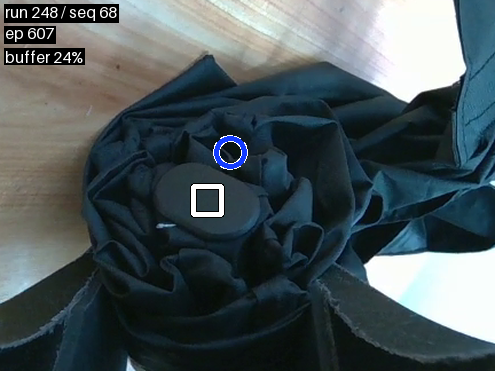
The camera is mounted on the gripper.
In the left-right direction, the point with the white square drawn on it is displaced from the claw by 0.1 centimetres right.
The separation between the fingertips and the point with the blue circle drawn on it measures 3.1 centimetres.
